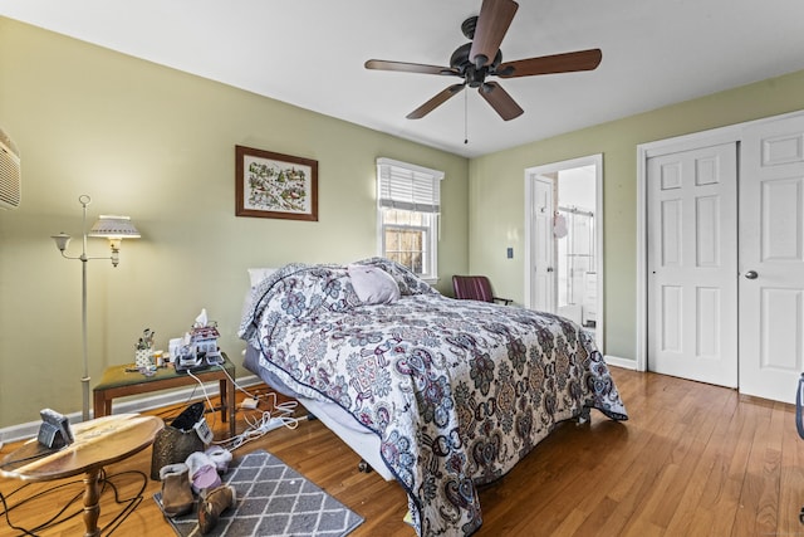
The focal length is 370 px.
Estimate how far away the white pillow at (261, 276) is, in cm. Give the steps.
Edges: (248, 274), (277, 269)
Real size ≈ 24.3 cm
Apparent size = sqrt((277 - 248)^2 + (274 - 269)^2) = 29 px
Distance = focal length * real size / apparent size = 370 * 24.3 / 29 = 310.0 cm
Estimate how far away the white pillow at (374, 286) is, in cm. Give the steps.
Edges: (351, 284), (398, 284)
Real size ≈ 36.0 cm
Apparent size = 398 - 351 = 47 px
Distance = focal length * real size / apparent size = 370 * 36.0 / 47 = 283.4 cm
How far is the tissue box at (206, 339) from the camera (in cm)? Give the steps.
Edges: (190, 339), (218, 339)
Real size ≈ 18.3 cm
Apparent size = 218 - 190 = 28 px
Distance = focal length * real size / apparent size = 370 * 18.3 / 28 = 241.8 cm
